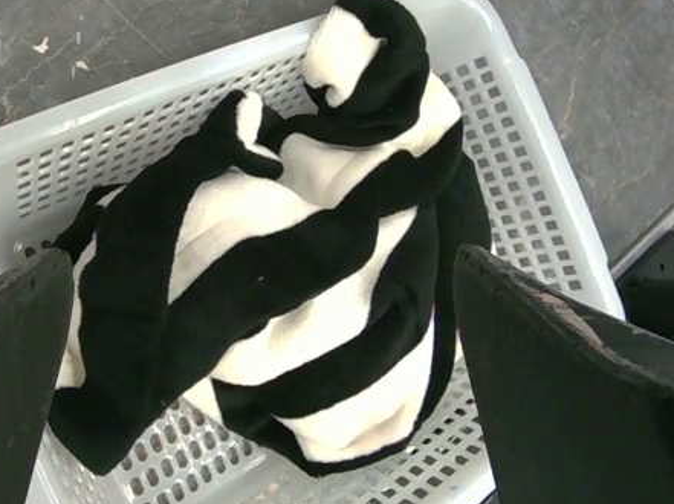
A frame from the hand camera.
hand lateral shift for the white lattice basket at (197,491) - left 1.5 in
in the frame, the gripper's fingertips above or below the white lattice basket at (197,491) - above
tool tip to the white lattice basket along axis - 0.9 in
